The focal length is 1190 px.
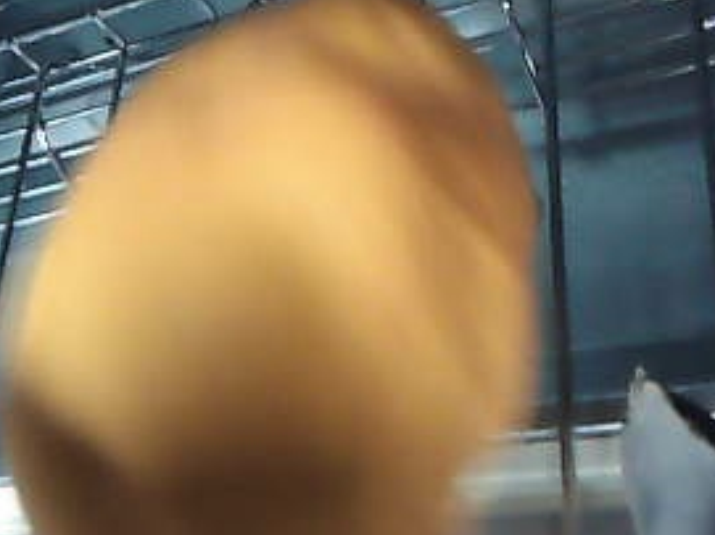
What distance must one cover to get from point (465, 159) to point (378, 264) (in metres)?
0.016

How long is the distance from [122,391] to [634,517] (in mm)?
46

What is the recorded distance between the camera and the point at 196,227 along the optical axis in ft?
0.368

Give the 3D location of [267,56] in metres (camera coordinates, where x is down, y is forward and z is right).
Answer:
(-0.022, 0.120, -0.009)

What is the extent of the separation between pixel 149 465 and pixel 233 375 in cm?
1.1

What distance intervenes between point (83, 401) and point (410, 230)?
34 mm

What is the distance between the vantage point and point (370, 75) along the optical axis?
118 millimetres

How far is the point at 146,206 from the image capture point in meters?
0.114

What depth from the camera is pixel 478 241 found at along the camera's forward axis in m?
0.115

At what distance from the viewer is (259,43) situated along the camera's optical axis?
12.3 cm

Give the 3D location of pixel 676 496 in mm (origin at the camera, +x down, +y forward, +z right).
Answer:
(19, 103, 26)

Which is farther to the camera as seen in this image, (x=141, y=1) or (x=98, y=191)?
(x=141, y=1)

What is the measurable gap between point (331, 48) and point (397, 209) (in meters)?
0.020

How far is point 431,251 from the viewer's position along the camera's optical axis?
112 millimetres

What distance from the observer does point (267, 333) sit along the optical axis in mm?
109

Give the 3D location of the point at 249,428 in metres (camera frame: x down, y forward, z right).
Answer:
(0.014, 0.108, -0.010)

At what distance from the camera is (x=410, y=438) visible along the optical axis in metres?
0.109

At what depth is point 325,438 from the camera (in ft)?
0.355

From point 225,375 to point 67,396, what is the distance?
0.015 meters

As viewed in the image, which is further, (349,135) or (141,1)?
(141,1)
